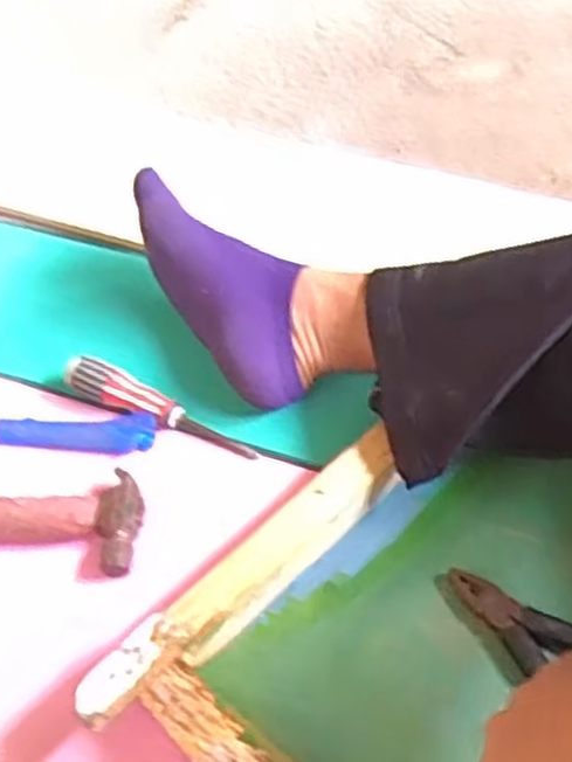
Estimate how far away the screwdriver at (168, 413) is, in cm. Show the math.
Edge pixels: (65, 369), (260, 457)
True span across the line of sight ≈ 17.1 cm
Apparent span = √((260 - 65)² + (457 - 369)²) = 214 px
Focal length ≈ 870 px
Distance = focal length · true span / apparent span = 870 · 17.1 / 214 = 69.5 cm
